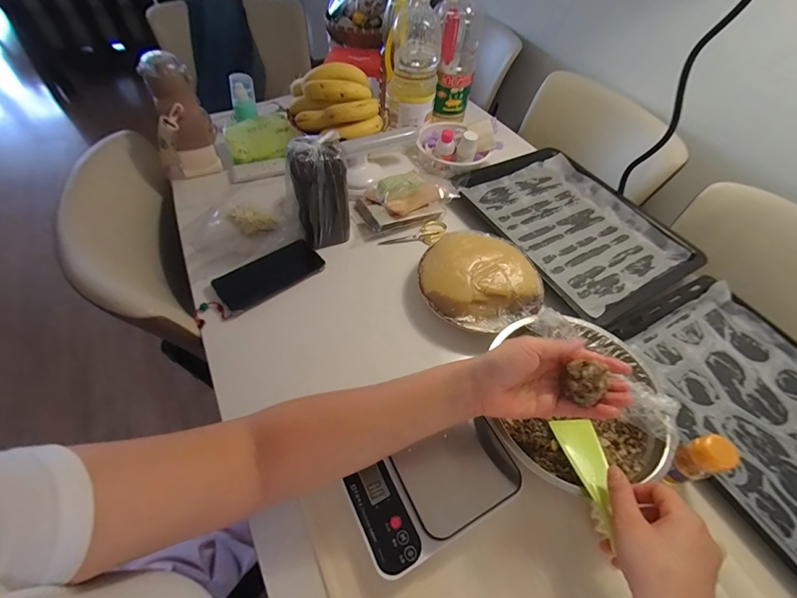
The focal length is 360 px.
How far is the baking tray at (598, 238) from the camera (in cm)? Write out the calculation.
Endpoints: (476, 169), (658, 297)
Physical size ≈ 42.6 cm
Size in the image = √((658 - 476)² + (297 - 169)²) = 223 px
Distance = focal length · physical size / size in the image = 360 · 42.6 / 223 = 68.8 cm
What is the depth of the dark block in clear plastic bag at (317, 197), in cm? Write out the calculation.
Endpoints: (308, 135), (333, 246)
Physical size ≈ 18.1 cm
Size in the image = √((333 - 308)² + (246 - 135)²) = 114 px
Distance = focal length · physical size / size in the image = 360 · 18.1 / 114 = 57.2 cm
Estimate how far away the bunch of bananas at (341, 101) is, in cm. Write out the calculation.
Endpoints: (287, 108), (380, 108)
Physical size ≈ 18.1 cm
Size in the image = 380 - 287 = 93 px
Distance = focal length · physical size / size in the image = 360 · 18.1 / 93 = 70.1 cm
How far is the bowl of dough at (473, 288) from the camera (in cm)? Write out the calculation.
Endpoints: (417, 282), (542, 282)
Physical size ≈ 19.6 cm
Size in the image = 542 - 417 = 125 px
Distance = focal length · physical size / size in the image = 360 · 19.6 / 125 = 56.4 cm
